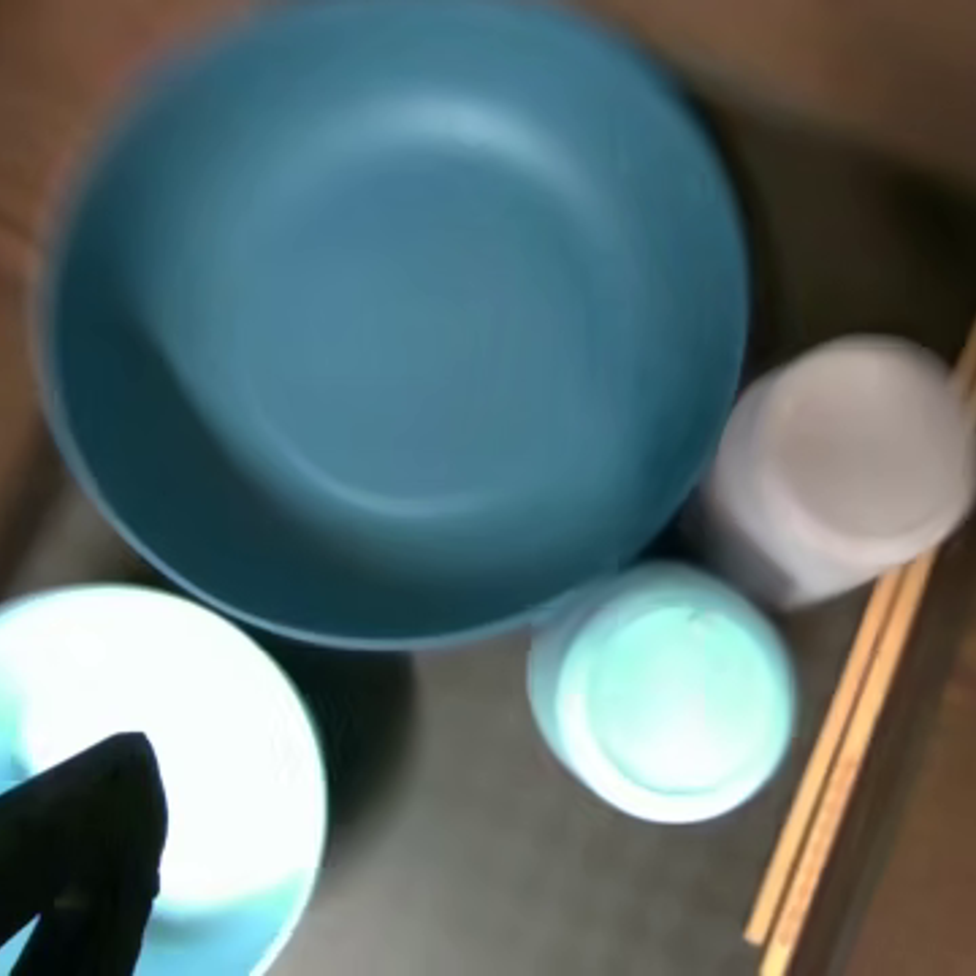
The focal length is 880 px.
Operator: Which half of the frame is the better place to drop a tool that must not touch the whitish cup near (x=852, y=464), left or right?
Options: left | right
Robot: left
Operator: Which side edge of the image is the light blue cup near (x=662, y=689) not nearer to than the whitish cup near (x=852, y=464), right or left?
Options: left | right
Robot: right
